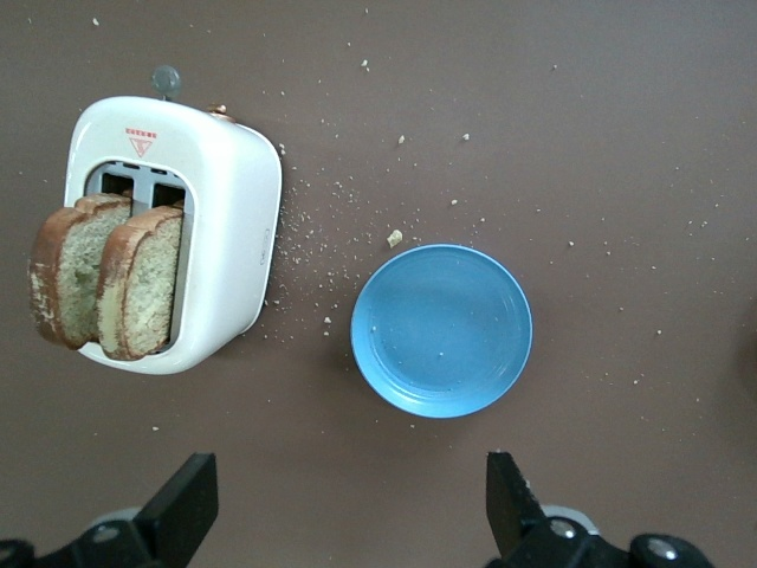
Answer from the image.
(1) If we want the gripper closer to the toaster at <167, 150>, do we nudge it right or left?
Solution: Left.
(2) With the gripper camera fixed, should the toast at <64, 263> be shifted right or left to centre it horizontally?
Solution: Right.
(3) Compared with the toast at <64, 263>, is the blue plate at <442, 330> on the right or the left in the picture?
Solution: Right.
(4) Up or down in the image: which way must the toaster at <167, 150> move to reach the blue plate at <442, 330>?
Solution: Down.
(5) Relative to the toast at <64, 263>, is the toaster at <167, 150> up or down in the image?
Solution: Up.
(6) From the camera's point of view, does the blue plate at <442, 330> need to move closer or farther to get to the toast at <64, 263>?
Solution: Closer.
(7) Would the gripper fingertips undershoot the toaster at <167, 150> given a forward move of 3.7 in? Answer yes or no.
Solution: Yes.
